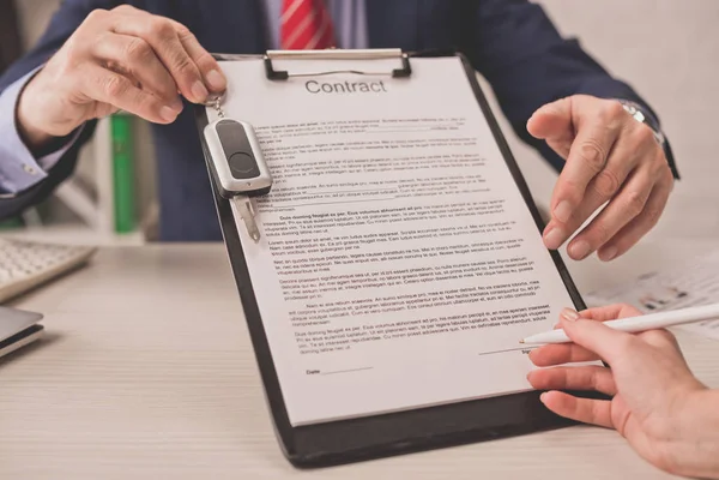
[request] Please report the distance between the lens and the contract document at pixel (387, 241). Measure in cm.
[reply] ~75.8cm
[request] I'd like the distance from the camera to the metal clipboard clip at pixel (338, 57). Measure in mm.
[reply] ~862mm
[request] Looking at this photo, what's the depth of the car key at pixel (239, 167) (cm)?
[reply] ~75.4cm
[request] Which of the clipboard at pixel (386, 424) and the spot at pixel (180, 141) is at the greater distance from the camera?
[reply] The spot at pixel (180, 141)
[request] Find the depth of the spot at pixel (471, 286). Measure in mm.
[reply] ~751mm
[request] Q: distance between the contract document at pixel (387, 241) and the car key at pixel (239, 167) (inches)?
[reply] ~4.6in
